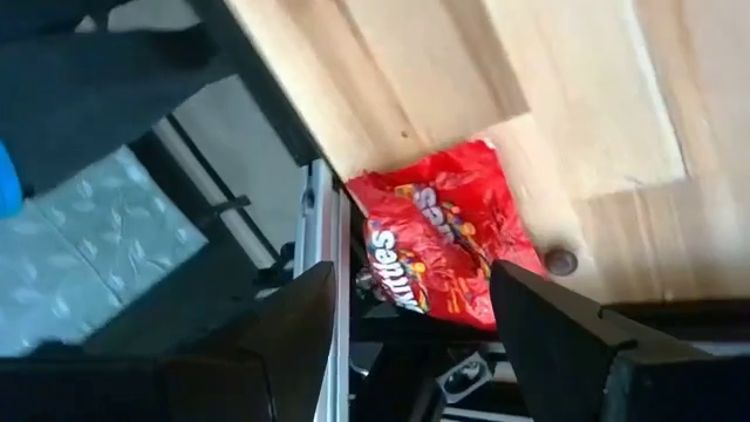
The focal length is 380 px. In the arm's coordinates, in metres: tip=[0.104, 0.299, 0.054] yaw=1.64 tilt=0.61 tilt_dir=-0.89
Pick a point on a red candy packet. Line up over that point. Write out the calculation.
Red candy packet: pixel (443, 226)
Spot straight below the gripper: (481, 180)
Offset right in the picture ≈ -0.010 m
Offset up in the picture ≈ -0.023 m
Picture right, in the arm's axes = (cos(yaw), sin(yaw)) = (cos(1.64), sin(1.64)) = (-0.069, 0.998)
Picture up, in the arm's axes = (-sin(yaw), cos(yaw)) = (-0.998, -0.069)
Move = offset right × picture right + offset up × picture up = -0.010 × (-0.069, 0.998) + (-0.023) × (-0.998, -0.069) = (0.024, -0.008) m
Target = tip + move = (0.104, 0.299) + (0.024, -0.008) = (0.128, 0.291) m
Length of the move = √(0.024² + (-0.008)²) = 0.025 m
Lined up before the move (within 0.02 m)? 0.025 ≥ 0.02, so no
